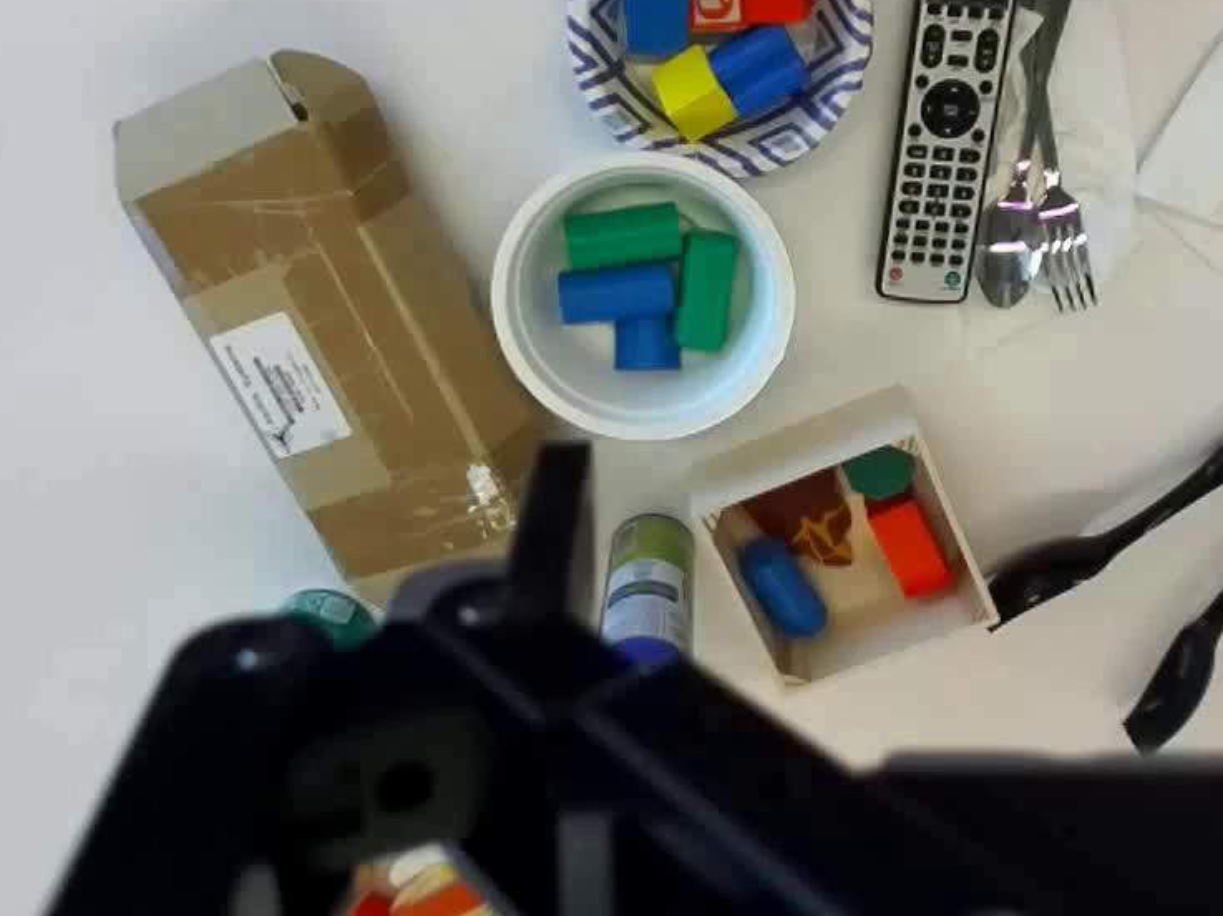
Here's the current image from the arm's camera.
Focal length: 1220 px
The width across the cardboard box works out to 14cm.
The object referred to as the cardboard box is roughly 27cm long.
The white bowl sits 67cm from the camera.
